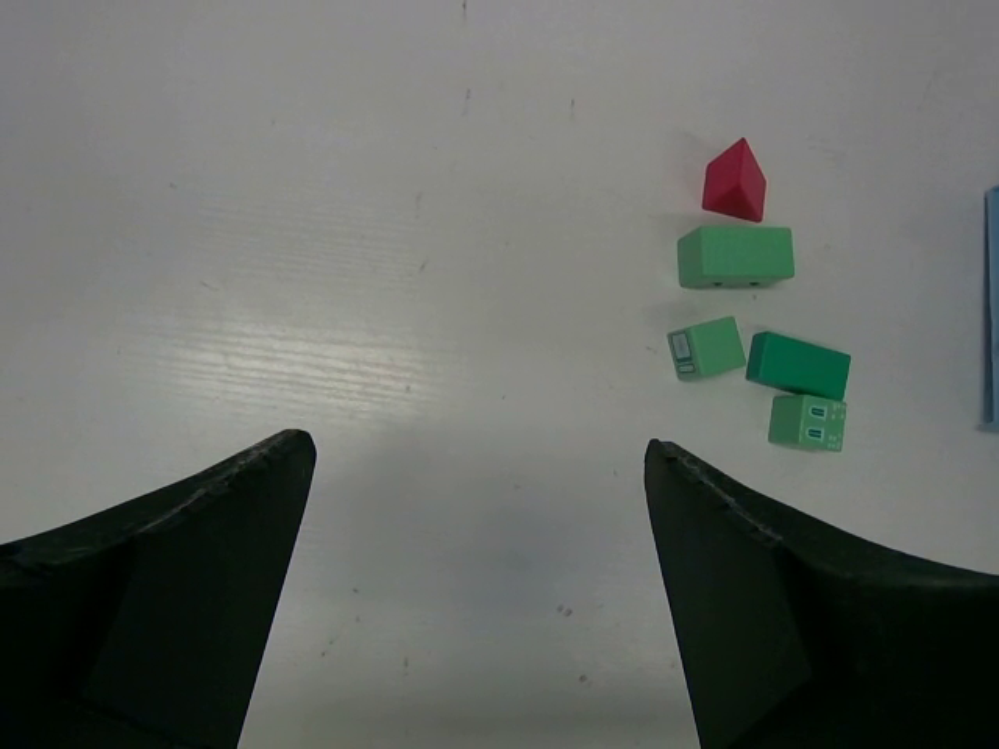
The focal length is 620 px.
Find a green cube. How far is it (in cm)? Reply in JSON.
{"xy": [806, 422], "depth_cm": 35.1}
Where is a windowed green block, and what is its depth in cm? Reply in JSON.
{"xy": [792, 365], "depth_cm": 36.7}
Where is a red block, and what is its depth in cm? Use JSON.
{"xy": [734, 180], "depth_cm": 35.0}
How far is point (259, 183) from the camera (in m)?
0.335
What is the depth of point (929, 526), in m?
0.392
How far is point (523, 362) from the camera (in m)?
0.354
